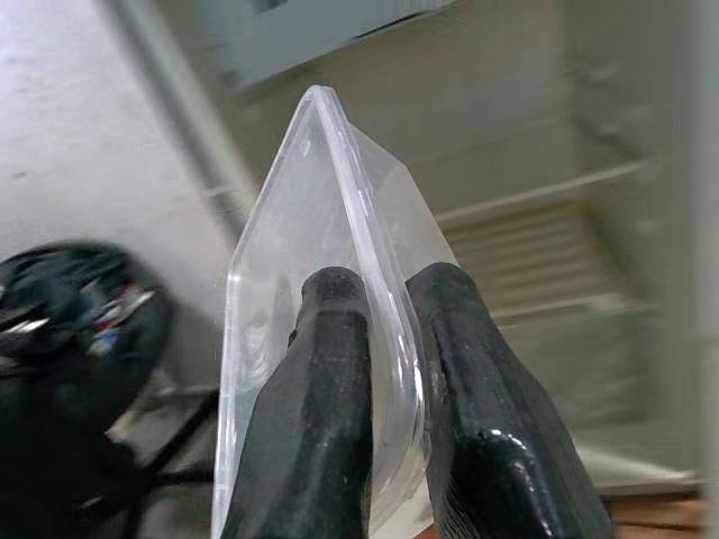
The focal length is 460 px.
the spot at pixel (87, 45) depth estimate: 834 mm
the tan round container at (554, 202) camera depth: tan round container not found
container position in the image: (301, 213)
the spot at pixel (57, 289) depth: 911 mm
